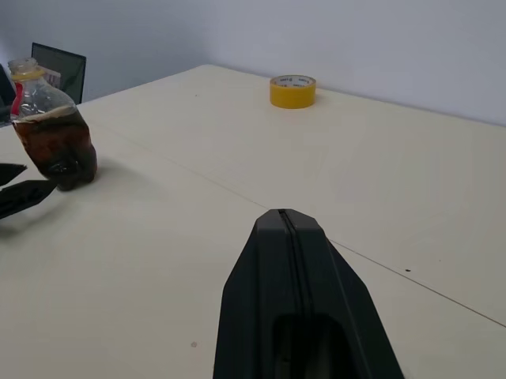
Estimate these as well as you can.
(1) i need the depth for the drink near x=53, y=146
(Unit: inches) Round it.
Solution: approximately 14 inches
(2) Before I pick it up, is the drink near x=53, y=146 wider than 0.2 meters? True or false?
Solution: false
